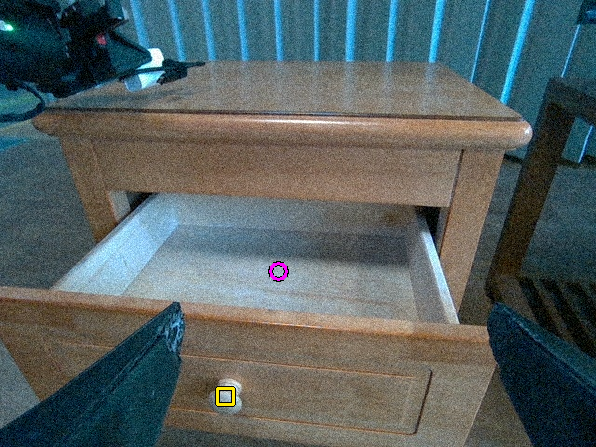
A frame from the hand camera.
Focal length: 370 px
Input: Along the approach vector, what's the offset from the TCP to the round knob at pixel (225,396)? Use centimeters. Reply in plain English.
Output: The forward distance from the fingertips along the tool axis to the round knob at pixel (225,396) is 9cm.
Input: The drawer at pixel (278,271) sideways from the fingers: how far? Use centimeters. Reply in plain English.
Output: Lining my fingers up with the drawer at pixel (278,271) takes a sideways move of 3cm to the left.
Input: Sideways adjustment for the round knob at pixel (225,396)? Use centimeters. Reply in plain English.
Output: The sideways correction needed to align the end effector with the round knob at pixel (225,396) is 6cm to the left.
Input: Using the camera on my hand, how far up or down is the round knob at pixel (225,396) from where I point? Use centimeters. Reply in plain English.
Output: In the end effector frame, the vertical misalignment between the approach axis and the round knob at pixel (225,396) is 17cm down.
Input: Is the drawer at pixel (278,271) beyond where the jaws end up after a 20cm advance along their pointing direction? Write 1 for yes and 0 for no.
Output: 1
